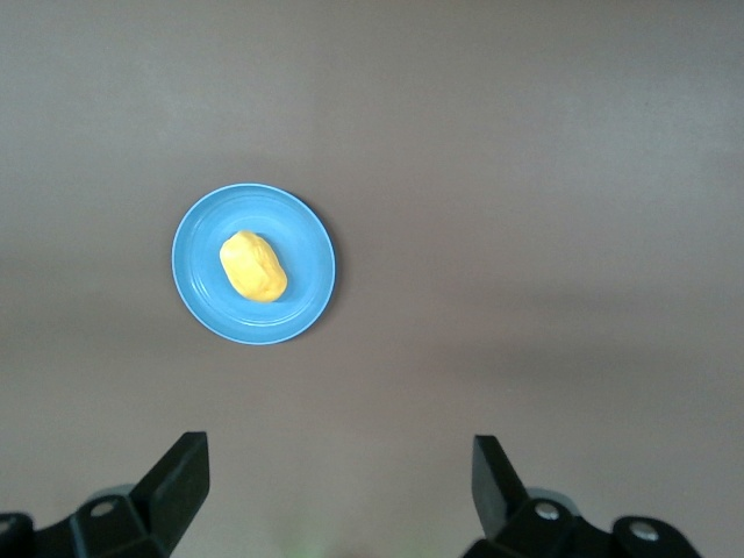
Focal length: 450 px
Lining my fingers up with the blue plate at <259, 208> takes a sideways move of twelve centimetres to the left.
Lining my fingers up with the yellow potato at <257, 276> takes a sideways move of twelve centimetres to the left.
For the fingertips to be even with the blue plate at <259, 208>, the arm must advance forty centimetres.
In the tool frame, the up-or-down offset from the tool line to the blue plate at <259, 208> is ten centimetres up.
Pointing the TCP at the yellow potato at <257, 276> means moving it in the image up.
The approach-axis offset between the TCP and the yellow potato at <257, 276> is thirty-six centimetres.
